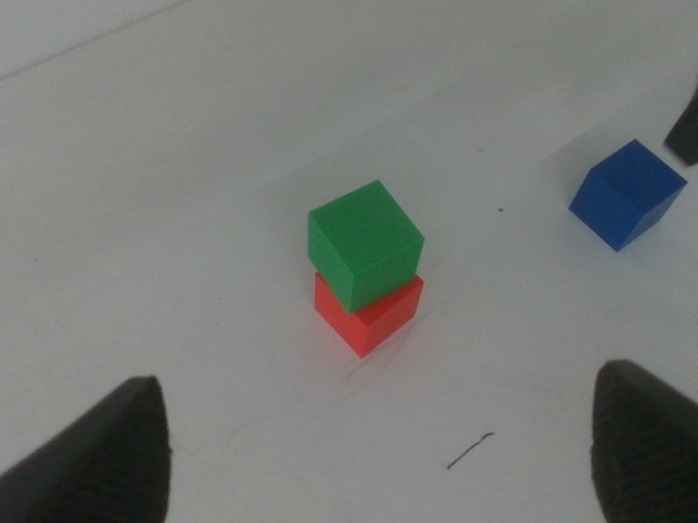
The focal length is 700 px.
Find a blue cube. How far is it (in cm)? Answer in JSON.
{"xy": [632, 185], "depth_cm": 48.2}
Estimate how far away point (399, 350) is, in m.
0.478
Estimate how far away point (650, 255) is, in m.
0.527
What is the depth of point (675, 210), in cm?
55.0
